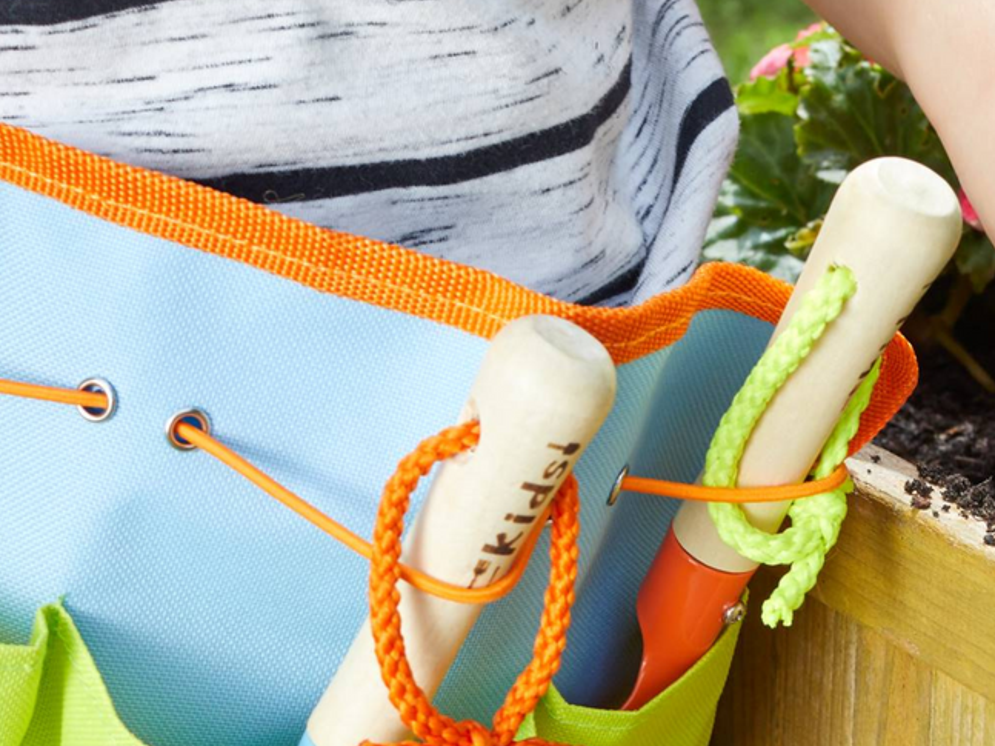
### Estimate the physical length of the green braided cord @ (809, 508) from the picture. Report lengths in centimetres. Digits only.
8.6

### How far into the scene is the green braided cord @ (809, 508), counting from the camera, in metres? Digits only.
0.858

